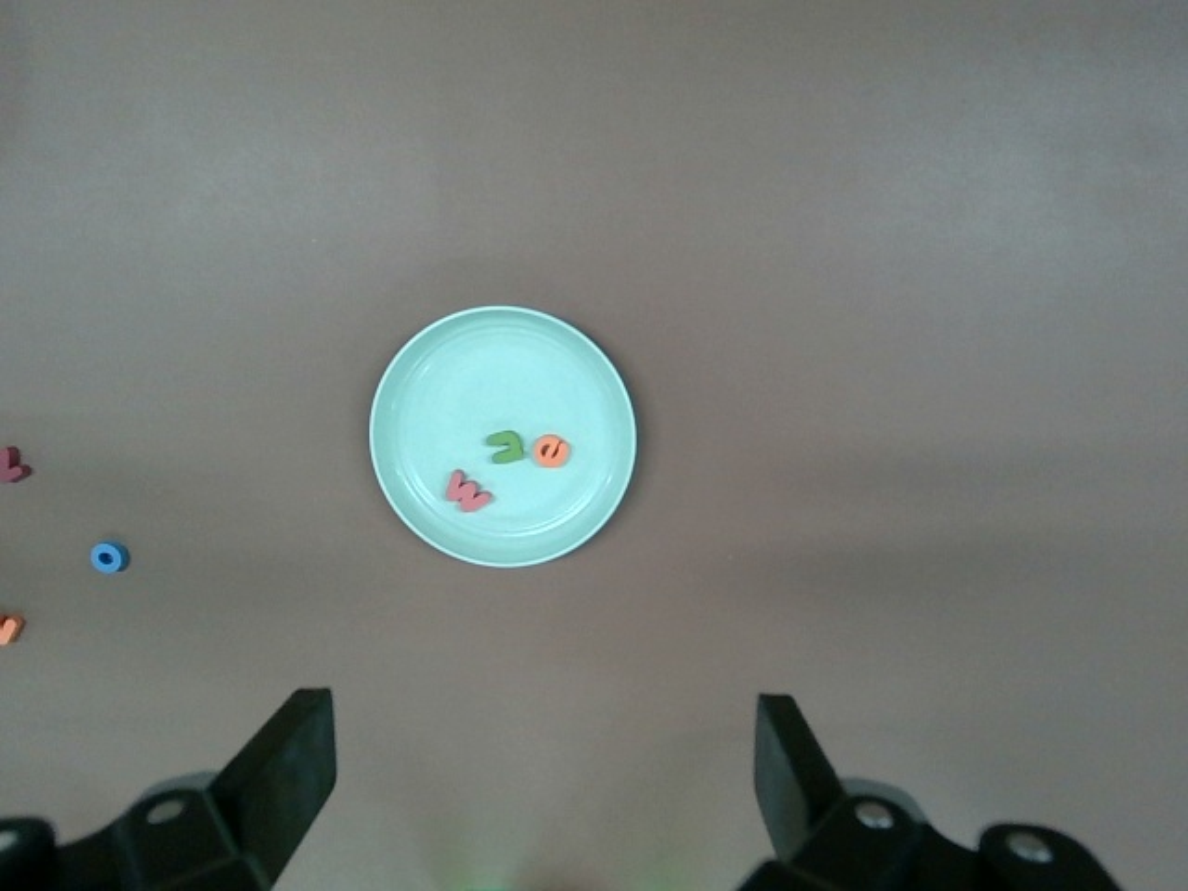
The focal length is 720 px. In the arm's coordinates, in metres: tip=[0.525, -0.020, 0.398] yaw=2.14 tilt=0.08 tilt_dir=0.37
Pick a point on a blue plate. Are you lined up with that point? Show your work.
Blue plate: pixel (489, 370)
Spot straight below the gripper: (587, 429)
Offset right in the picture ≈ -0.073 m
Offset up in the picture ≈ 0.046 m
Picture right, in the arm's axes = (cos(yaw), sin(yaw)) = (cos(2.14), sin(2.14)) = (-0.539, 0.842)
Picture up, in the arm's axes = (-sin(yaw), cos(yaw)) = (-0.842, -0.539)
Move = offset right × picture right + offset up × picture up = -0.073 × (-0.539, 0.842) + 0.046 × (-0.842, -0.539) = (0.001, -0.086) m
Target = tip + move = (0.525, -0.020) + (0.001, -0.086) = (0.526, -0.106) m
Distance to move = √(0.001² + (-0.086)²) = 0.086 m
Lined up (within 0.02 m)? 0.086 ≥ 0.02, so no
